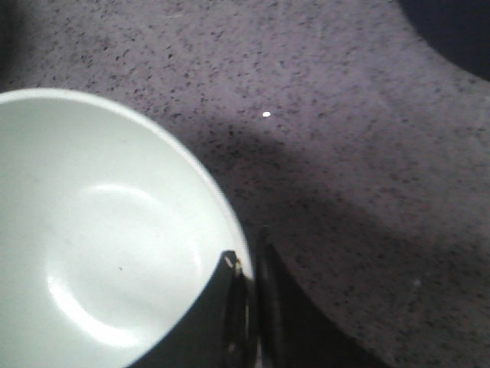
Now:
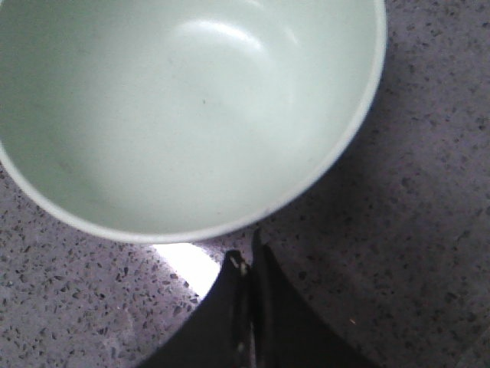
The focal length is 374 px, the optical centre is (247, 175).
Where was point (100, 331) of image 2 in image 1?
out of view
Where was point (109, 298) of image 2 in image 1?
out of view
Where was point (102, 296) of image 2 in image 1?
out of view
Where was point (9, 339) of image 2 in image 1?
out of view
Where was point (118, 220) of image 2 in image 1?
out of view
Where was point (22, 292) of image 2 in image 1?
out of view
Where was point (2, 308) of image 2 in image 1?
out of view
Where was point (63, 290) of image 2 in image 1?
out of view
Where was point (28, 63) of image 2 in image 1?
out of view
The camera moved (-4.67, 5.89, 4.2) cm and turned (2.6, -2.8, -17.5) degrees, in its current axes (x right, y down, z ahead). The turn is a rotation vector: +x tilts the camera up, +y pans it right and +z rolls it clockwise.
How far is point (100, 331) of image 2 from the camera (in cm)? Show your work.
In image 1: out of view, so can't triangulate
Depth ≈ 15.3 cm
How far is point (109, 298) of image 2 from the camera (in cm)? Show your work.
In image 1: out of view, so can't triangulate
Depth ≈ 15.5 cm
